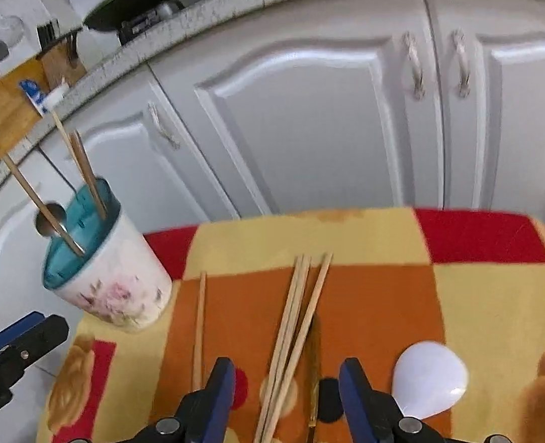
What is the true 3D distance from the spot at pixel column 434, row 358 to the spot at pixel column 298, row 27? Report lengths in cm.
Around 43.9 centimetres

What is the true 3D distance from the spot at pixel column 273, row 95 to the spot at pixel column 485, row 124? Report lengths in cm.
Around 35.1 centimetres

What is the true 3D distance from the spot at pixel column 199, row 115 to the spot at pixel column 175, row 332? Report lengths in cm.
Around 39.9 centimetres

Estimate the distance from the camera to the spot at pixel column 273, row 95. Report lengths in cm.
Around 48.4 centimetres

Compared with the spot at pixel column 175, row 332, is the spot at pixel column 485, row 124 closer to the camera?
No

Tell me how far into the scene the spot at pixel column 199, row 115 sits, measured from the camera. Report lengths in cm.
Around 54.2 centimetres

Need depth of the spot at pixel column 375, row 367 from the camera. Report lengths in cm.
Around 19.8 centimetres

